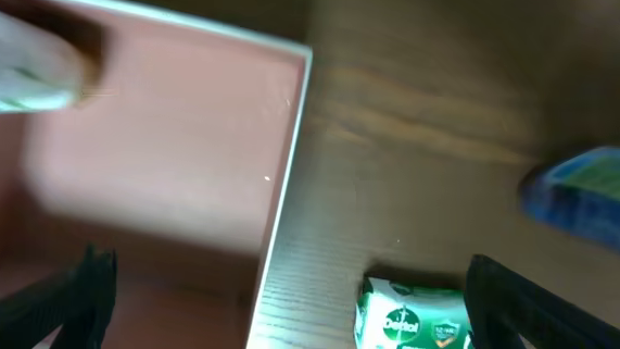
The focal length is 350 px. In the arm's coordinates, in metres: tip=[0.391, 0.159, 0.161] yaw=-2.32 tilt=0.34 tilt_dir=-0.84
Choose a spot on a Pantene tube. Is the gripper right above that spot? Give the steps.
Pantene tube: at (13, 66)
Where the gripper would land: (282, 178)
Offset right in the picture: about -0.133 m
Offset up in the picture: about 0.067 m
Picture right, in the arm's axes = (cos(yaw), sin(yaw)) = (cos(-2.32), sin(-2.32)) = (-0.681, -0.732)
Picture up, in the arm's axes = (-sin(yaw), cos(yaw)) = (0.732, -0.681)
Move = offset right * picture right + offset up * picture up = -0.133 * (-0.681, -0.732) + 0.067 * (0.732, -0.681) = (0.140, 0.052) m
New position = tip + move = (0.391, 0.159) + (0.140, 0.052) = (0.531, 0.211) m
Length of the move = sqrt(0.140^2 + 0.052^2) = 0.149 m
Lined up (within 0.02 m)? 0.149 >= 0.02, so no
